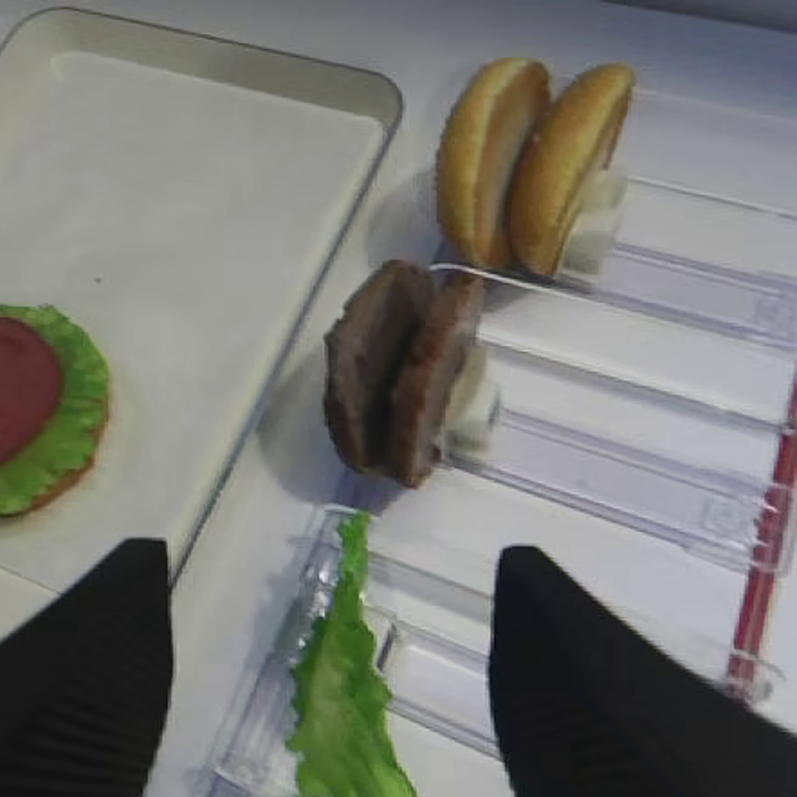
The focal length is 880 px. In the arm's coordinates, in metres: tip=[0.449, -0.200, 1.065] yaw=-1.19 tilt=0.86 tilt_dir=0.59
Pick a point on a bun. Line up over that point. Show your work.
Bun: pixel (505, 100)
Where the gripper would land: (483, 750)
Error right in the image ≈ 0.032 m
Error up in the image ≈ 0.244 m
Image right, in the arm's axes = (cos(yaw), sin(yaw)) = (cos(-1.19), sin(-1.19)) = (0.372, -0.928)
Image up, in the arm's axes = (-sin(yaw), cos(yaw)) = (0.928, 0.372)
Move = error right × image right + error up × image up = 0.032 × (0.372, -0.928) + 0.244 × (0.928, 0.372) = (0.238, 0.061) m
New position = tip + move = (0.449, -0.200) + (0.238, 0.061) = (0.687, -0.139) m
Length of the move = √(0.238² + 0.061²) = 0.246 m
Lined up before the move (within 0.02 m)? 0.246 ≥ 0.02, so no
